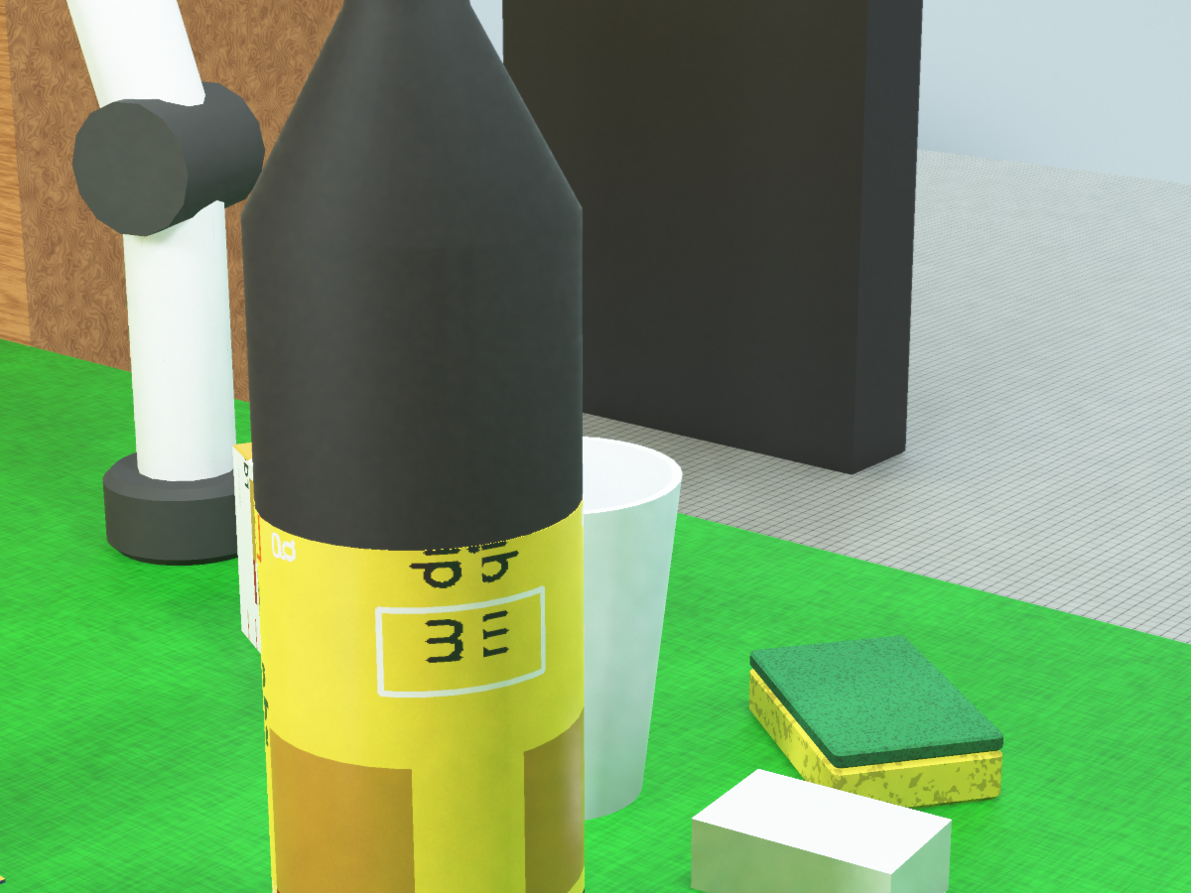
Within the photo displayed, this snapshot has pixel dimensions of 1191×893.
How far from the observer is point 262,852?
0.774m

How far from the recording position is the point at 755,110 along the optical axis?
10.958 feet

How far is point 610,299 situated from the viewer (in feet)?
11.785

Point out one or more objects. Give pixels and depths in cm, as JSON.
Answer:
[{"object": "block", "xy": [815, 841], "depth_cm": 72.8}]

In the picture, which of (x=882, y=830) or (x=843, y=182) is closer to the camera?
(x=882, y=830)

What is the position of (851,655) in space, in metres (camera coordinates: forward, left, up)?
(0.869, -0.094, -0.077)

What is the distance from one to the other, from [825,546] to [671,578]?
210.4 centimetres

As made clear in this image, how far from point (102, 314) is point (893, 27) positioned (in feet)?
5.273

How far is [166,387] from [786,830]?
1.320 feet

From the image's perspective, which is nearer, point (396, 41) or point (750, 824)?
point (396, 41)

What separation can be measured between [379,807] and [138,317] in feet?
1.476

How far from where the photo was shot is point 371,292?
22.64 inches

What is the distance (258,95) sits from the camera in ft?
6.636

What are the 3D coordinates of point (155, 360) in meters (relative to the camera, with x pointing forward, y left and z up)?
(1.018, 0.189, 0.037)

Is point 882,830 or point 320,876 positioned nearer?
point 320,876

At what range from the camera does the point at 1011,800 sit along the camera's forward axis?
2.657 ft

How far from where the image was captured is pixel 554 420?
605 mm

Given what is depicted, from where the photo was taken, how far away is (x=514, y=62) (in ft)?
11.824
